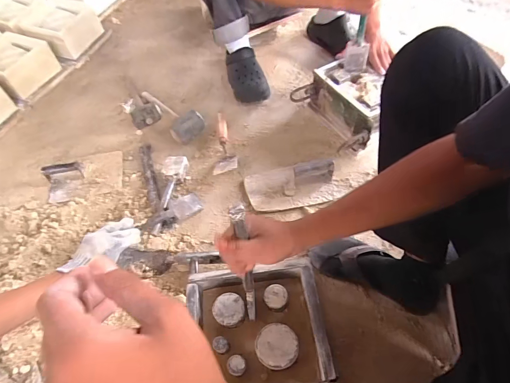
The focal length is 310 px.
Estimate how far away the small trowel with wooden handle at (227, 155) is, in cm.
91.5
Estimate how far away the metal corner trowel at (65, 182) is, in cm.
87.8
